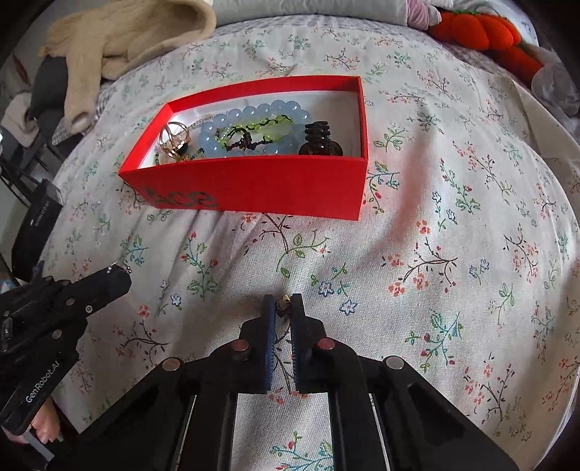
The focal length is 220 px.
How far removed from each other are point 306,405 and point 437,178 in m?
0.180

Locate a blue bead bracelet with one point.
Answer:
(253, 120)

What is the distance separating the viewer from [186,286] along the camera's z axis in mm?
148

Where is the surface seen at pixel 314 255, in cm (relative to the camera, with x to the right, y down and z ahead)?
(1.9, 0.7, 13.5)

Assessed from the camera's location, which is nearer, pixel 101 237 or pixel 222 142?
pixel 222 142

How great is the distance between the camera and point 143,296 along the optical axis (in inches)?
5.87

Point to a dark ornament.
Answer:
[321,143]

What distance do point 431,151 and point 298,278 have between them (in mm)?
155

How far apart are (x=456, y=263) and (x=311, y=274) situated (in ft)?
0.332

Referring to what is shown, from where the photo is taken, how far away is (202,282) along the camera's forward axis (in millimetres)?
147

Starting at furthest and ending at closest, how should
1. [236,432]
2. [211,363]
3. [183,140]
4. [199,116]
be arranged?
1. [199,116]
2. [183,140]
3. [236,432]
4. [211,363]

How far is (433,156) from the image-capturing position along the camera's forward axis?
0.481 ft

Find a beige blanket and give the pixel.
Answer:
(120,39)

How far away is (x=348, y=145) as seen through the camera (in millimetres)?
113

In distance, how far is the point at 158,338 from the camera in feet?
0.434

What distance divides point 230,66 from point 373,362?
1.491ft

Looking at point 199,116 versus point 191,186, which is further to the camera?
point 199,116

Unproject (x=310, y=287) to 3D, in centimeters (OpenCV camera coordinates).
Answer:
(1.6, 2.5, 12.8)

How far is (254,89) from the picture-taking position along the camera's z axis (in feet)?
0.482

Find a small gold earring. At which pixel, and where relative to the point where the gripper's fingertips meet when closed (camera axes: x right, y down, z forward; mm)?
(284, 301), offset (-1, -4, -5)

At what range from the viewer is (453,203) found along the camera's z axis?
0.132 m
